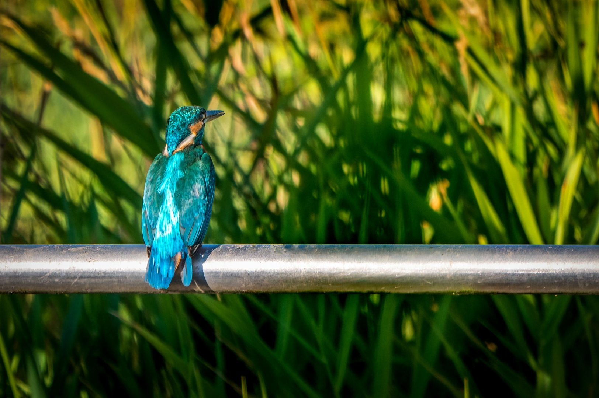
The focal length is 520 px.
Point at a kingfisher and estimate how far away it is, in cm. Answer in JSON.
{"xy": [177, 197], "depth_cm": 44.2}
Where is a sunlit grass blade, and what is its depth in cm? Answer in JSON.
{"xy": [519, 195], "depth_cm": 49.6}
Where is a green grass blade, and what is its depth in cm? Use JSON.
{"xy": [79, 157], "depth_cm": 52.8}
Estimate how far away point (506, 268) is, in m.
0.329
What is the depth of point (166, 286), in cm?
35.0
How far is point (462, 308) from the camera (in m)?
0.510
